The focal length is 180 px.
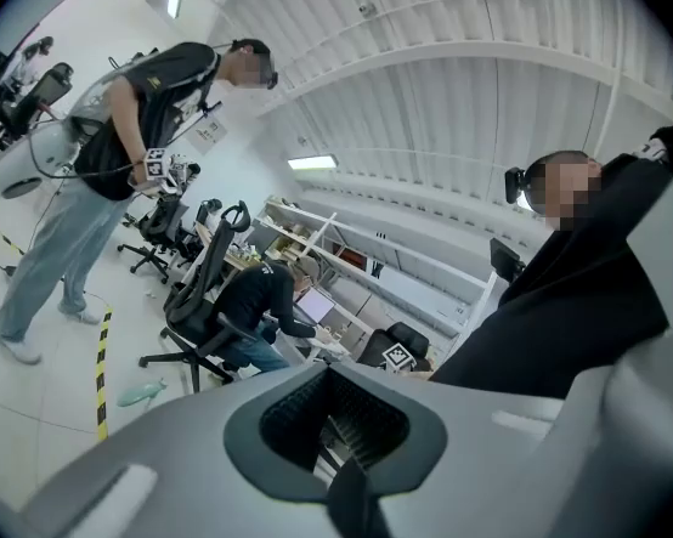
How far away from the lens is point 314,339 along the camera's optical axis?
1175 millimetres

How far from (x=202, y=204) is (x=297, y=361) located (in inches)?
112.28

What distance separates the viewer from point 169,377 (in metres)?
0.79

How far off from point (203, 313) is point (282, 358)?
596 millimetres

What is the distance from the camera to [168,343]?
1.02 m

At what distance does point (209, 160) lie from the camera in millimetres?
2519

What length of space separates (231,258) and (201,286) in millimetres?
1222

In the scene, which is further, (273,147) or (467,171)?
(273,147)

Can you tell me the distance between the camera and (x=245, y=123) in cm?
268.2

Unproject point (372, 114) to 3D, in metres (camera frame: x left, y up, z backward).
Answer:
(-0.455, 1.865, -1.840)

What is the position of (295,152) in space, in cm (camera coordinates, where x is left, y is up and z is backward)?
(81.4, 243.7, -339.9)

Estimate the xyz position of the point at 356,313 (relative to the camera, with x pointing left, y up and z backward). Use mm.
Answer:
(-413, -912, -3641)

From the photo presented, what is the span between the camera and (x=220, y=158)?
2645 millimetres

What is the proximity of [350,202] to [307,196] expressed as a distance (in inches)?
53.15

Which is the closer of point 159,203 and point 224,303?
point 224,303

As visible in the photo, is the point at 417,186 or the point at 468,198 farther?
the point at 417,186

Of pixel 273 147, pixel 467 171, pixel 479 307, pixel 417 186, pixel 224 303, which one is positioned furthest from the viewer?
pixel 273 147

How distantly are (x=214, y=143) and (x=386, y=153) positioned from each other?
2862 mm

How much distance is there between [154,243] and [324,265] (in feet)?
7.50

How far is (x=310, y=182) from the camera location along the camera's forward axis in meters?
4.23

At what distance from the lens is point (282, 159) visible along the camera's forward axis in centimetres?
362.9

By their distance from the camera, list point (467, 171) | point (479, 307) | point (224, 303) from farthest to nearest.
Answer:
point (467, 171) → point (479, 307) → point (224, 303)

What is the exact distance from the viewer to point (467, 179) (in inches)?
70.99
